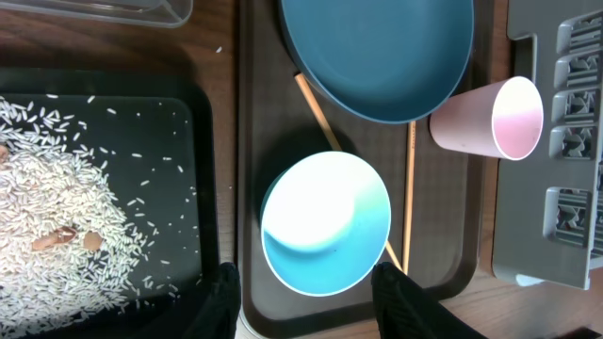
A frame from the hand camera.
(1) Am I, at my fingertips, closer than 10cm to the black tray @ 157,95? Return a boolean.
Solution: false
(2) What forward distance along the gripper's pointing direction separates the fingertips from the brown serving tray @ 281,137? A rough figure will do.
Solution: 19cm
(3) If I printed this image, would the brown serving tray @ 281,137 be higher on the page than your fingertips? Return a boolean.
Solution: true
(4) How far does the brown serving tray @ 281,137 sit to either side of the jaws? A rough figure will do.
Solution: left by 2cm
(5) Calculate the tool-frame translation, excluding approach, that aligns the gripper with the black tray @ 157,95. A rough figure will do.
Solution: left by 11cm; up by 2cm
